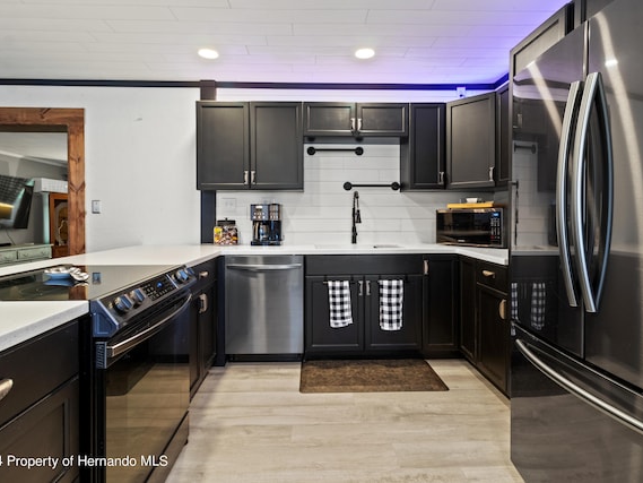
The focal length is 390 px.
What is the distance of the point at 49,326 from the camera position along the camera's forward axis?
36.9 inches

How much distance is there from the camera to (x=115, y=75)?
3442 mm

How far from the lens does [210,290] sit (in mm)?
2795

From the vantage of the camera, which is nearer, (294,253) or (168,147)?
(294,253)

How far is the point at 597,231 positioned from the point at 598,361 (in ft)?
1.29

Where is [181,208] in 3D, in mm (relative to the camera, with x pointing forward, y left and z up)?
(3639, 1309, 306)

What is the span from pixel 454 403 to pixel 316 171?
89.1 inches

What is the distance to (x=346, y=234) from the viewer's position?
146 inches

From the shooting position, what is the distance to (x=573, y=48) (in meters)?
1.24

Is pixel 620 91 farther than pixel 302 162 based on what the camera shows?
No

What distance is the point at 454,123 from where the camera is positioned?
3.35 m

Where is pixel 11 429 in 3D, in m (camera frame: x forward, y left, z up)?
(0.82, 0.65, -0.40)

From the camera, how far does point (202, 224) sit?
11.9ft

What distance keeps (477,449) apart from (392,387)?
2.54 feet

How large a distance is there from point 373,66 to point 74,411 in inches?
123

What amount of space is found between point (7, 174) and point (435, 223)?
7.54 m

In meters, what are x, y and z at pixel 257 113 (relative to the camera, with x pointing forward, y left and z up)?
(3.32, 0.55, 1.09)

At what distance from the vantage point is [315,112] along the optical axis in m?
3.34

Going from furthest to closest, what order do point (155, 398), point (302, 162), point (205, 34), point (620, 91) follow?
point (302, 162), point (205, 34), point (155, 398), point (620, 91)

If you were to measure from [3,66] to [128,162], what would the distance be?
1168mm

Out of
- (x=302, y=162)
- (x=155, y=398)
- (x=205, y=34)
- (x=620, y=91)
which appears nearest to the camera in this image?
(x=620, y=91)

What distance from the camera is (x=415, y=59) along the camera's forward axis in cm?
310

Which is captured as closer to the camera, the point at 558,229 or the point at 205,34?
the point at 558,229
